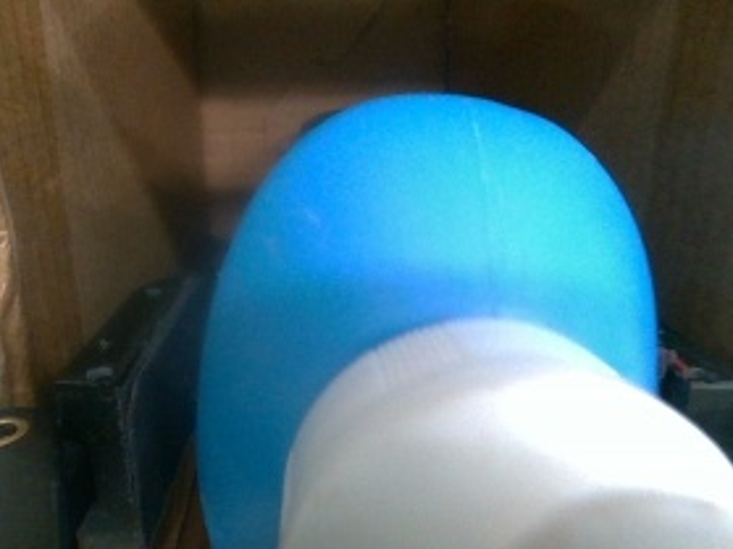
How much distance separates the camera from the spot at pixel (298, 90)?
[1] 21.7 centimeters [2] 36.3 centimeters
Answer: 1
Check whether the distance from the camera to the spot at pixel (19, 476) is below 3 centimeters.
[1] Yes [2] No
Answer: 2
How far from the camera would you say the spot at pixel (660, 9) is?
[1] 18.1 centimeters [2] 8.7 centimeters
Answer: 2
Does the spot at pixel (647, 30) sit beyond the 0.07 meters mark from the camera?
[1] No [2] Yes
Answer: 2
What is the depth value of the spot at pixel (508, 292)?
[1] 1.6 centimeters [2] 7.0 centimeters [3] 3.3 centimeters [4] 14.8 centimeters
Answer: 2
